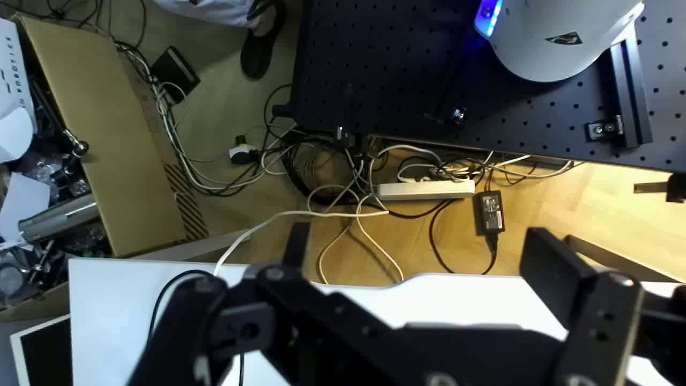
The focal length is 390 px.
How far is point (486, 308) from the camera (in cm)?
62.0
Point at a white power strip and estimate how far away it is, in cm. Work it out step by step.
Location: (430, 189)
Endpoints: (377, 192), (474, 188)
Size in pixels = √((474 - 377)² + (192 - 188)²) = 97 px
True size ≈ 30.8 cm
Distance from the camera = focal length · true size / size in pixels = 390 · 30.8 / 97 = 123.8 cm
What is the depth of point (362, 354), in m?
0.079
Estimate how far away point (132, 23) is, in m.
1.582
